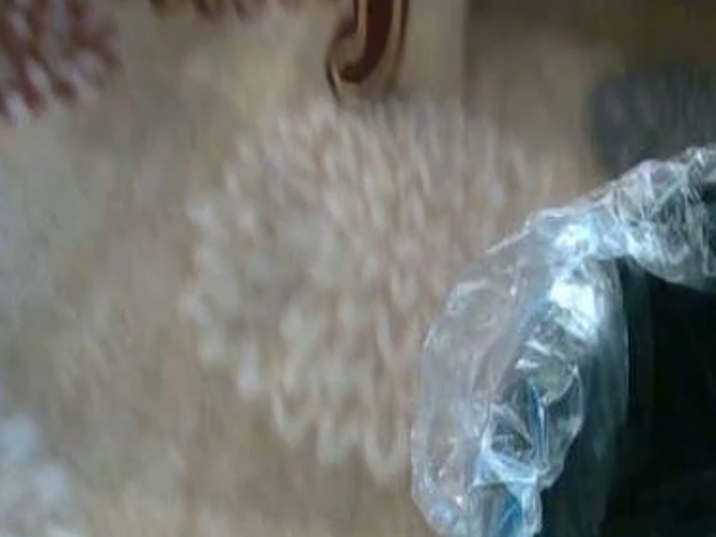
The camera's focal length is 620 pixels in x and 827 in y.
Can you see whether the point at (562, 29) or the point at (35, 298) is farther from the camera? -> the point at (562, 29)
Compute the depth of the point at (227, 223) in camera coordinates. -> It's 26.5 inches away.
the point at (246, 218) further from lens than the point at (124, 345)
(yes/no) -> Yes
